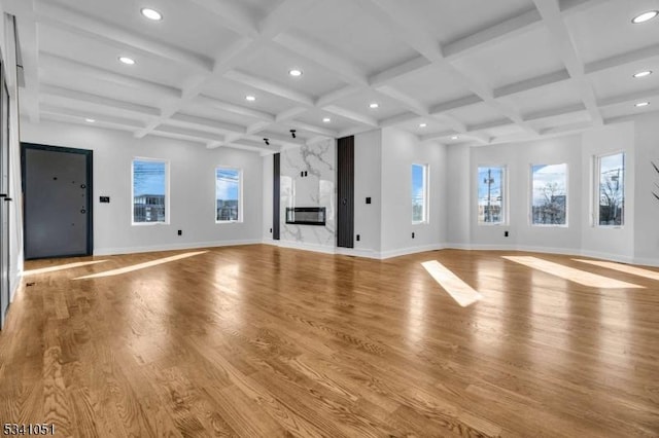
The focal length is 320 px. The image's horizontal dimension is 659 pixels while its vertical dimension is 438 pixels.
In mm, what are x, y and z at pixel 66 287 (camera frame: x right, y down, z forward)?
(-3137, 816, 3801)

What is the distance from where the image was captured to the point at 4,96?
2854mm

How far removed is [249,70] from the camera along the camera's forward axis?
3973 mm

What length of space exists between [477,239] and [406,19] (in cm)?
635

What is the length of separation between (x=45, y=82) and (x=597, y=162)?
31.5 feet

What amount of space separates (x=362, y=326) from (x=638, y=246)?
6028mm

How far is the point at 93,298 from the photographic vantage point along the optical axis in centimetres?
330

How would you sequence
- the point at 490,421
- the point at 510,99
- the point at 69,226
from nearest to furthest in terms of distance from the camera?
the point at 490,421 → the point at 510,99 → the point at 69,226

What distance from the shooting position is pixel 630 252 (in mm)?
5719

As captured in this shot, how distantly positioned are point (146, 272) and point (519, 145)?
8.17m

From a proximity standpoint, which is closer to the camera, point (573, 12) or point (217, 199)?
point (573, 12)

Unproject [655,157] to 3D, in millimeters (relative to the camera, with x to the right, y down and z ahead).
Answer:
(5527, -1039, 5406)

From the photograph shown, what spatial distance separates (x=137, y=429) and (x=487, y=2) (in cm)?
374

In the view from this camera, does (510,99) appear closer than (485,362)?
No

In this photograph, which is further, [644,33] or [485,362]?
[644,33]

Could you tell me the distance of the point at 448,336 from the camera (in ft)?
7.63

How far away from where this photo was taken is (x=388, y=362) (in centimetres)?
192

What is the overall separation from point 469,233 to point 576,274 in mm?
3203

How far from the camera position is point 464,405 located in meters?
1.49

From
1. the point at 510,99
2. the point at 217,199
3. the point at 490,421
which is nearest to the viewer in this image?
the point at 490,421

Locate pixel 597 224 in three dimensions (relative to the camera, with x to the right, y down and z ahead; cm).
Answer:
(547, 12, 650)

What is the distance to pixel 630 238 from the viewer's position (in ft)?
18.8

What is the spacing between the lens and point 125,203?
22.4 ft
